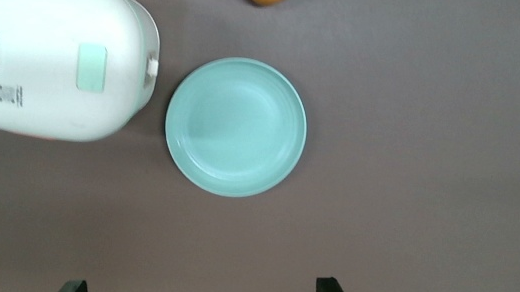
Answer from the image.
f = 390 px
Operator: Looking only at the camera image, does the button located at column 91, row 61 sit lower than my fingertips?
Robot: no
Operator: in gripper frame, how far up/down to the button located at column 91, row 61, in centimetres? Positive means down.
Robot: -10.2
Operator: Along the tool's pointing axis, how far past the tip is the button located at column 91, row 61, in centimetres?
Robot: 22.0
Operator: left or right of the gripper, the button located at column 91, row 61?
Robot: left
